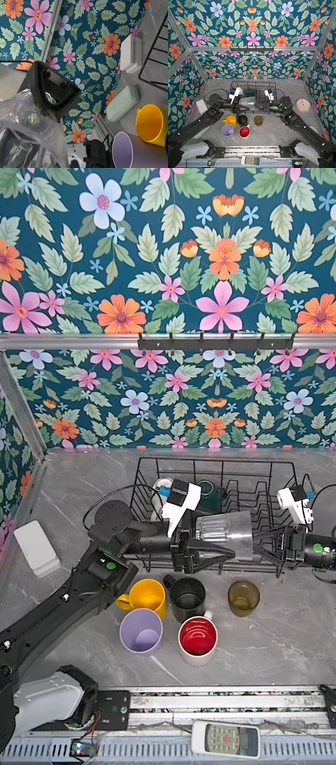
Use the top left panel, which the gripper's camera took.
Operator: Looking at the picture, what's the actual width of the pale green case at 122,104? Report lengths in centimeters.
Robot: 7.6 cm
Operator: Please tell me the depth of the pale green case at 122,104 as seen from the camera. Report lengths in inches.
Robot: 21.1 in
